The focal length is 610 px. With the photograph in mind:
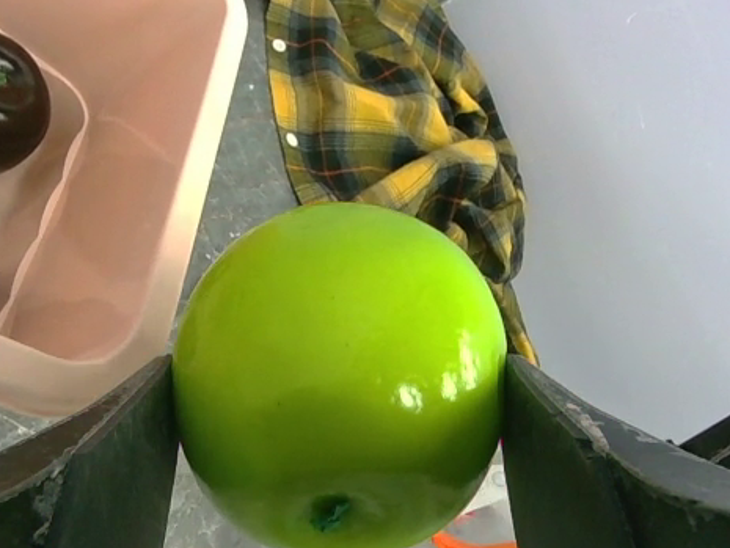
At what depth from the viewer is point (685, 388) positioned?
74.3 cm

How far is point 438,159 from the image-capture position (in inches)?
21.34

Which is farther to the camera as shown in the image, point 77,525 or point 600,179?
point 600,179

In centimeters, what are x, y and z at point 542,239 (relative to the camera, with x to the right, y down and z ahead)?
(23.2, -4.5, 81.0)

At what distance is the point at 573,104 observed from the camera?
30.47 inches

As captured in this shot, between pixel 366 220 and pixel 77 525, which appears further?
pixel 366 220

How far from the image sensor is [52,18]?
28.3 centimetres

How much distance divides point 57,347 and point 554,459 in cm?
16.0

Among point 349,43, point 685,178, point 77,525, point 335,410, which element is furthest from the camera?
point 685,178

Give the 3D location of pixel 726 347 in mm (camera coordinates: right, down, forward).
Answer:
(421, 86, 718)

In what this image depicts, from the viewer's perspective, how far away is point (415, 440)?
0.111 metres

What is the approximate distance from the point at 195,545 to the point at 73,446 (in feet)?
0.871

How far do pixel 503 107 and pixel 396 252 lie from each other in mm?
750

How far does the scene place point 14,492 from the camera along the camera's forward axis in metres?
0.072

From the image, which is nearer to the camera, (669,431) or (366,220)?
(366,220)

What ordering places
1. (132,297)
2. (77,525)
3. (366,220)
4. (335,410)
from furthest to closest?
(132,297)
(366,220)
(335,410)
(77,525)

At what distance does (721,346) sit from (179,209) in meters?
0.713

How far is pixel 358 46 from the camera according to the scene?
2.086 ft

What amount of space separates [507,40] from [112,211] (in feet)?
2.278

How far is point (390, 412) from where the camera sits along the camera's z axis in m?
0.109

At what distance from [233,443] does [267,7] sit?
0.537 metres

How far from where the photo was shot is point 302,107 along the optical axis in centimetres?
54.7

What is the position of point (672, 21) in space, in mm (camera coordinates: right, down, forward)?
(352, -289, 710)
